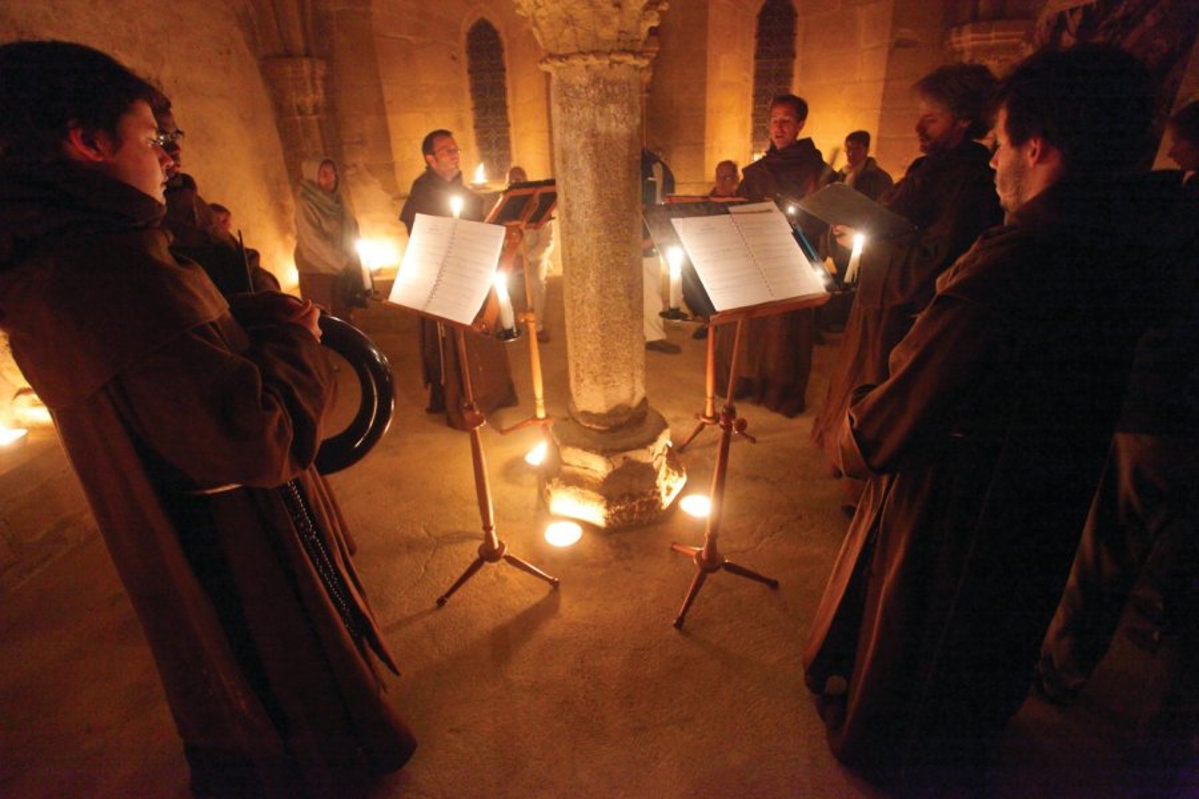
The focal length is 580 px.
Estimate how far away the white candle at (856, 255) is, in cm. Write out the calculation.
Edge pixels: (859, 232), (850, 284)
True span ≈ 23.2 cm
Span in pixels = √((859 − 850)² + (284 − 232)²) = 53 px
Depth = focal length × true span / span in pixels = 580 × 23.2 / 53 = 253.9 cm
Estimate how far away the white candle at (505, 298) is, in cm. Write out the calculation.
Edge pixels: (499, 270), (509, 331)
True span ≈ 27.1 cm
Span in pixels = √((509 − 499)² + (331 − 270)²) = 62 px
Depth = focal length × true span / span in pixels = 580 × 27.1 / 62 = 253.5 cm
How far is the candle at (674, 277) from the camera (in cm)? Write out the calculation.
Edge pixels: (673, 247), (677, 308)
True span ≈ 24.8 cm
Span in pixels = √((677 − 673)² + (308 − 247)²) = 61 px
Depth = focal length × true span / span in pixels = 580 × 24.8 / 61 = 235.8 cm
